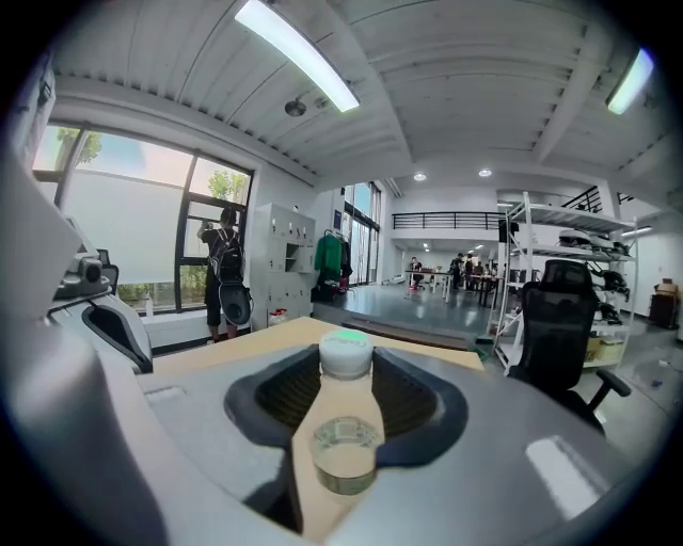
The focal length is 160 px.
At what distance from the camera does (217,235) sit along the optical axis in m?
1.307

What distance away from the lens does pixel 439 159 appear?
181.0 centimetres

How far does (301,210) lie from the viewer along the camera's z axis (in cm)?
276.7

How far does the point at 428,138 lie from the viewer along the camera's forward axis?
63.05 inches

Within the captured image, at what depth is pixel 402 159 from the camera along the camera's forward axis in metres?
2.032

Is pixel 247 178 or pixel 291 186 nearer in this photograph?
pixel 247 178

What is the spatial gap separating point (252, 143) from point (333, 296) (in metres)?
3.019

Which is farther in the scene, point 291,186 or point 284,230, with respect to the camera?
point 291,186

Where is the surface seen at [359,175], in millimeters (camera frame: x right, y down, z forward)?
(197, -1596, 2443)

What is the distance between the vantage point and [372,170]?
7.524ft

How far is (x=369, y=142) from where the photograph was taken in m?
1.865

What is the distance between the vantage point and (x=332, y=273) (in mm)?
3187

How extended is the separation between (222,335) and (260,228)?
4.671 feet

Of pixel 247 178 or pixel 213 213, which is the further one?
pixel 247 178

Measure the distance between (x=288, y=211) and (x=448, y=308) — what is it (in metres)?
3.405

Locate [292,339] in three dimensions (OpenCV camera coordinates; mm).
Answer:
(-246, 309, 682)

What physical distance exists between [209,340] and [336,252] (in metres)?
2.497
